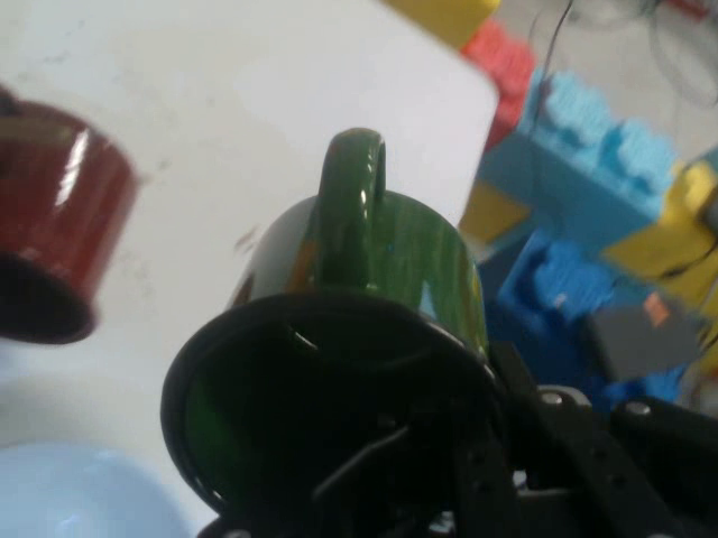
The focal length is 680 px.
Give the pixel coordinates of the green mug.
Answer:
(369, 291)

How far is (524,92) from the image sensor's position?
48.44 inches

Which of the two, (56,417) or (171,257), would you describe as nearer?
(56,417)

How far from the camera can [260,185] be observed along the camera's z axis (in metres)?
0.482

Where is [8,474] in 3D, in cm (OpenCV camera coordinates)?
(-17.4, 10.3, 33.9)

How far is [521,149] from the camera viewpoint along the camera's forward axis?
4.232ft

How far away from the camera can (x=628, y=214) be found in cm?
133.0

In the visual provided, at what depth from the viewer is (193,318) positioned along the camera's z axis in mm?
423

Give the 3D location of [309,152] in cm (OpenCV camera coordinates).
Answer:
(-3.9, -8.7, 51.3)

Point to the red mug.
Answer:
(51, 252)

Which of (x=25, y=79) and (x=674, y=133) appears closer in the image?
(x=25, y=79)

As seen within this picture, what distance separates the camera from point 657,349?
1.224m

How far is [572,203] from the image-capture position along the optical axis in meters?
1.358

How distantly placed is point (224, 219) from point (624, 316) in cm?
95.3

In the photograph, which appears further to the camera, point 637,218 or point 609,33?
point 609,33

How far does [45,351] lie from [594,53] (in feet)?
6.780

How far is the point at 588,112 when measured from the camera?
4.268 ft

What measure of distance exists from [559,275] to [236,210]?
3.039 ft

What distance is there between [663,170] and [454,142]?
0.918 metres
